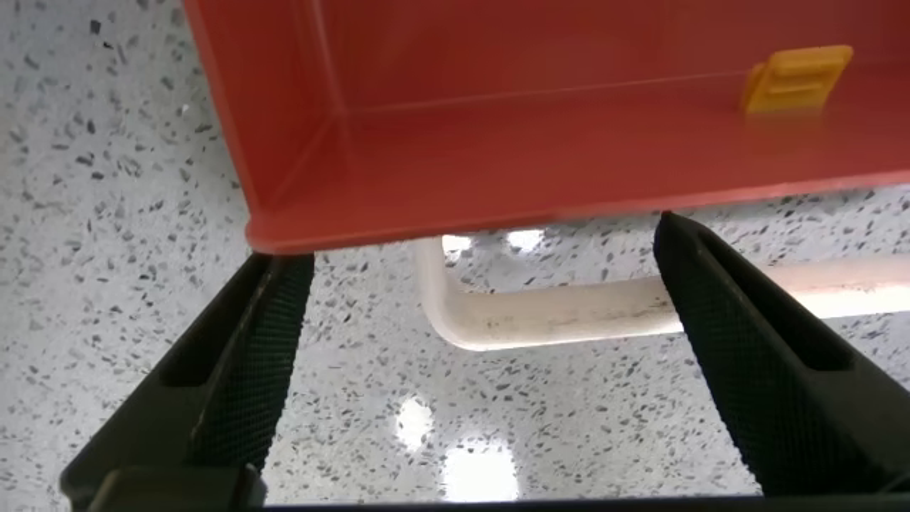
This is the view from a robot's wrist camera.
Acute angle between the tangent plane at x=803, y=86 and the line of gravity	68°
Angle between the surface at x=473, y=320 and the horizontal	43°
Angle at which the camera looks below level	60°
